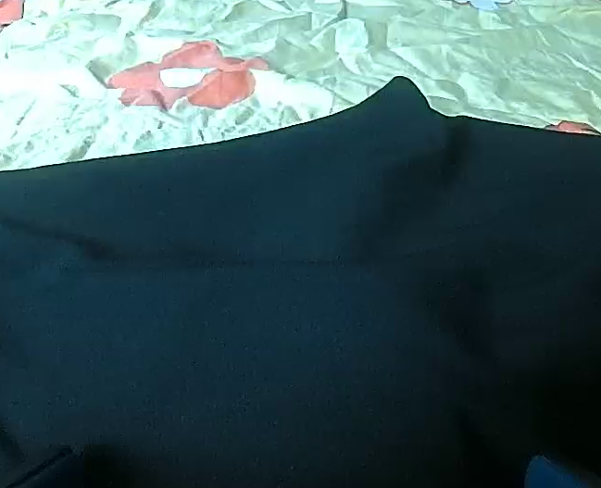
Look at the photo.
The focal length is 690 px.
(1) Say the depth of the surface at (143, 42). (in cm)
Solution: roughly 43.8 centimeters
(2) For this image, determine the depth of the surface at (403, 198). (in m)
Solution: roughly 0.237 meters
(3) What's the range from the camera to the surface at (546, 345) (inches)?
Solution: roughly 6.6 inches
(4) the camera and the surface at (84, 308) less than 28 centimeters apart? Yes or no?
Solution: yes
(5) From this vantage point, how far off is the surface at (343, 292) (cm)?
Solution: roughly 18.5 centimeters
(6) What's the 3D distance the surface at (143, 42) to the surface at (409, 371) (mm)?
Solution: roughly 350 millimeters
